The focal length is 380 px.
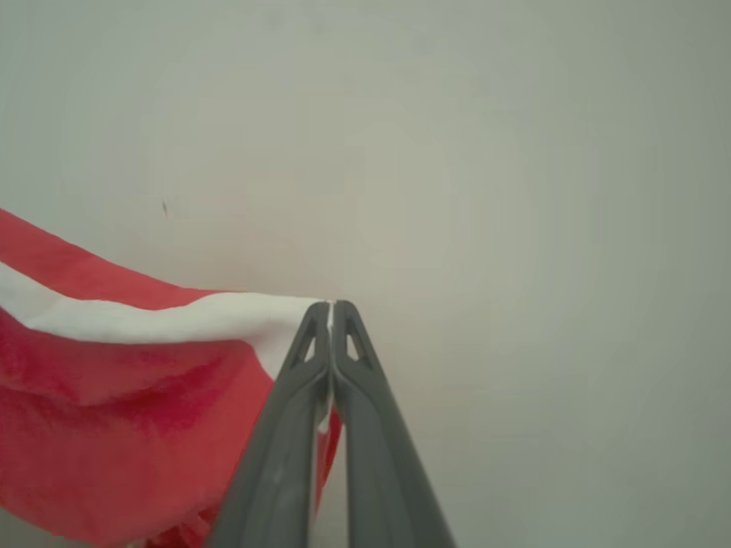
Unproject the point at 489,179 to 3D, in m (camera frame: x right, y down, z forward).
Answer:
(0.081, -0.062, 0.254)

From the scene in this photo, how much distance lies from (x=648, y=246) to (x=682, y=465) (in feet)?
0.536

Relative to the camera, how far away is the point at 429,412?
36.2 cm

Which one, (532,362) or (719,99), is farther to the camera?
(532,362)

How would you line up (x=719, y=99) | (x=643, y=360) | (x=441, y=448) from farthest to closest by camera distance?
(x=441, y=448) → (x=643, y=360) → (x=719, y=99)

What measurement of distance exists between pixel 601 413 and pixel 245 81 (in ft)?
1.211

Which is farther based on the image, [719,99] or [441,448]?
[441,448]

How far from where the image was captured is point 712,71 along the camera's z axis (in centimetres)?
20.8

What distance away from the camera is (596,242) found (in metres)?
0.244

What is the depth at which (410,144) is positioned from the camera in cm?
26.5

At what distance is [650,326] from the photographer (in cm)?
24.5

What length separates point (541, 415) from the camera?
12.04 inches

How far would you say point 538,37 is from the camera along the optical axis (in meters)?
0.228

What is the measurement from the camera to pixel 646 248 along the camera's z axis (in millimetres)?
236

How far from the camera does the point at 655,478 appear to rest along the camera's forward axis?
0.267 metres

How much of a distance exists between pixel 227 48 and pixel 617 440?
423 mm

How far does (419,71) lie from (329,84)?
0.063 m

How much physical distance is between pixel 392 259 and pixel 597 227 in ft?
0.476

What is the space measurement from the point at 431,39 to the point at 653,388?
0.274 meters

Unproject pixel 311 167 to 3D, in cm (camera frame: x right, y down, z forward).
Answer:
(-4.4, -8.5, 30.2)

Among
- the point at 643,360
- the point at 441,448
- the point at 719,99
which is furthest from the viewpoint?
the point at 441,448

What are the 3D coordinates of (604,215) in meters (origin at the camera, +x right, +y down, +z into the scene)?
(0.147, -0.036, 0.239)

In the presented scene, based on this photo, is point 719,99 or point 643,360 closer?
point 719,99
